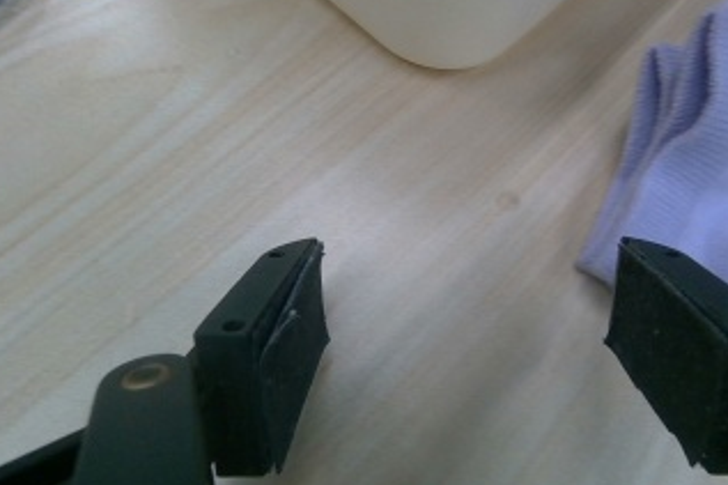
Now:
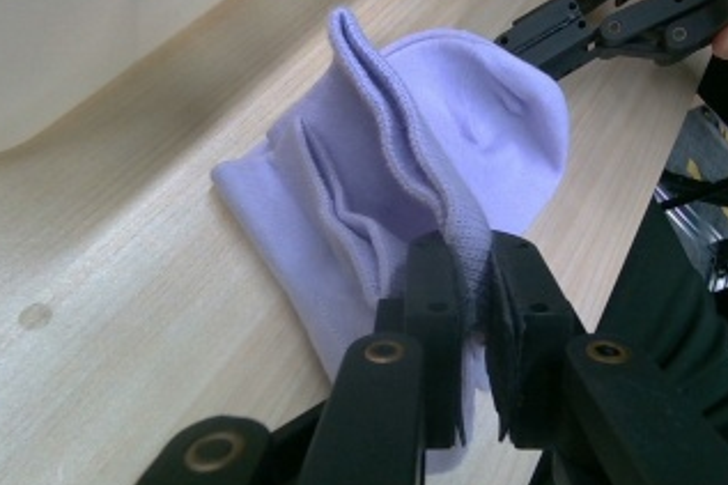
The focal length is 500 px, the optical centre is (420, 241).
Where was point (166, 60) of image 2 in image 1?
[577, 6]
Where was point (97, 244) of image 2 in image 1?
[546, 147]
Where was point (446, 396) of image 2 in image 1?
on the gripper
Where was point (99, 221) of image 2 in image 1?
[545, 128]
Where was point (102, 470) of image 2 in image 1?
[572, 344]
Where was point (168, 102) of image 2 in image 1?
[583, 38]
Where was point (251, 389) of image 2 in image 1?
hidden
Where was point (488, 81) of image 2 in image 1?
out of view
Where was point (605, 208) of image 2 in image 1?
out of view
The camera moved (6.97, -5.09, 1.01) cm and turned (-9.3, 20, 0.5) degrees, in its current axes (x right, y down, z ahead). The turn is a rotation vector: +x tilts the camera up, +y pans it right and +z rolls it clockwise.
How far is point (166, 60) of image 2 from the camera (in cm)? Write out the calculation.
In image 1: (577, 6)
Lens distortion: small
Corrected for the turn = (577, 6) rotated by (9.3, -20, -0.5) degrees = (401, -89)
Parallax in x = 401 - 166 = 235 px
Pixels from centre = 401 - 420 = -19 px
Depth = (focal length * move right - pixels from centre * move ahead) / parallax = (500 * 6.97 - (-19) * 1.01) / 235 = (3485 - (-19.19)) / 235 = 3504.19 / 235 = 14.9 cm
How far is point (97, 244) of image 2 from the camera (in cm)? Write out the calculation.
In image 1: (546, 147)
Lens distortion: small
Corrected for the turn = (546, 147) rotated by (9.3, -20, -0.5) degrees = (369, 62)
Parallax in x = 369 - 97 = 272 px
Pixels from centre = 369 - 420 = -51 px
Depth = (focal length * move right - pixels from centre * move ahead) / parallax = (500 * 6.97 - (-51) * 1.01) / 272 = (3485 - (-51.51)) / 272 = 3536.51 / 272 = 13.0 cm
